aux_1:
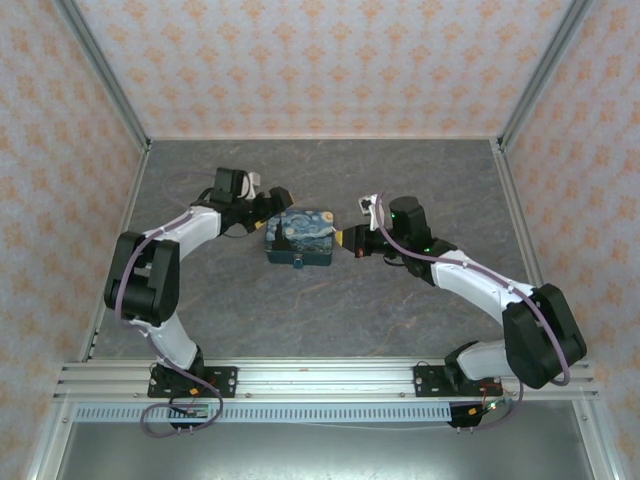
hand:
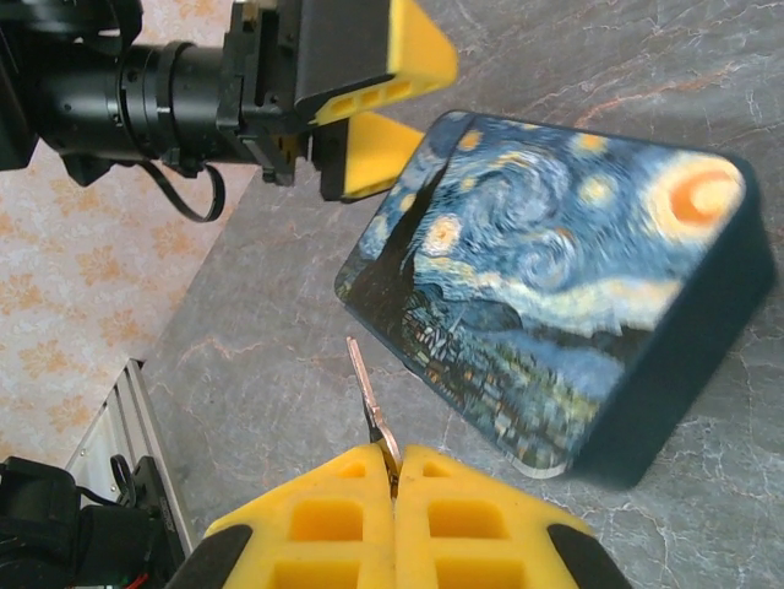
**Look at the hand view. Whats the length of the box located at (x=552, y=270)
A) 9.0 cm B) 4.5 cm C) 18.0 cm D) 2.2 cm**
C

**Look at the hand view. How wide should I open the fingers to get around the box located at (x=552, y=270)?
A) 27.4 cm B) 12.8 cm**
B

